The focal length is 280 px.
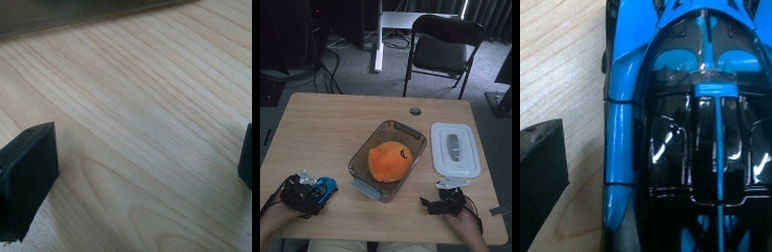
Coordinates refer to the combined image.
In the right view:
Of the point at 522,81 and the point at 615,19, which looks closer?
the point at 615,19

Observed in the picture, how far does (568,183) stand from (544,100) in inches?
1.43

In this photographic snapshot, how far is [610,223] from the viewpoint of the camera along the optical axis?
71mm

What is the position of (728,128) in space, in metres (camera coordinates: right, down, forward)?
(0.020, 0.001, 0.067)

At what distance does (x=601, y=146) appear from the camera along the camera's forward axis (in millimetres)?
108

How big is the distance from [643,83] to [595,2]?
6.3cm

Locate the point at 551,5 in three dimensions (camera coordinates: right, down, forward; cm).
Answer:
(-4.1, -5.2, 12.0)

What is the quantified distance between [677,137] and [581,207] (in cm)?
5.5

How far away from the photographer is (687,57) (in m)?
0.076

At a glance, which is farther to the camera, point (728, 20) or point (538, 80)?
point (538, 80)

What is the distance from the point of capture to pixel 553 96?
0.369 ft

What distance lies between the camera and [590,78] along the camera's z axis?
0.113 meters

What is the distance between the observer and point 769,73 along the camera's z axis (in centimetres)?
7.3

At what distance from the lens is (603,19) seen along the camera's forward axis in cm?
11.7

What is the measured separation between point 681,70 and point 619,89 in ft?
0.061

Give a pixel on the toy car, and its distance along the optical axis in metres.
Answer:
[706,118], 0.067 metres

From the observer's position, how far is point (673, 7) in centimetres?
8.9

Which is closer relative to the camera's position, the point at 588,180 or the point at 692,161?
the point at 692,161
